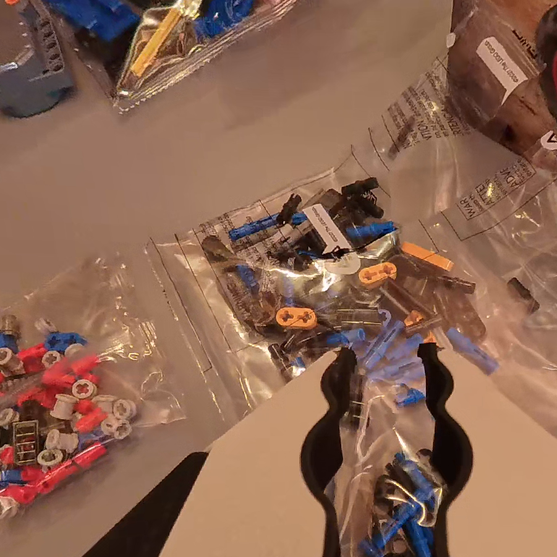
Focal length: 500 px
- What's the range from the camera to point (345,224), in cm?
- 22.4 centimetres, roughly.
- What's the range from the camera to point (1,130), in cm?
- 30.1 centimetres, roughly.
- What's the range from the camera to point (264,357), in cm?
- 20.3 centimetres, roughly.
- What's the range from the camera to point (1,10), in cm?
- 30.6 centimetres, roughly.
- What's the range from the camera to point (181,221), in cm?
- 24.9 centimetres, roughly.
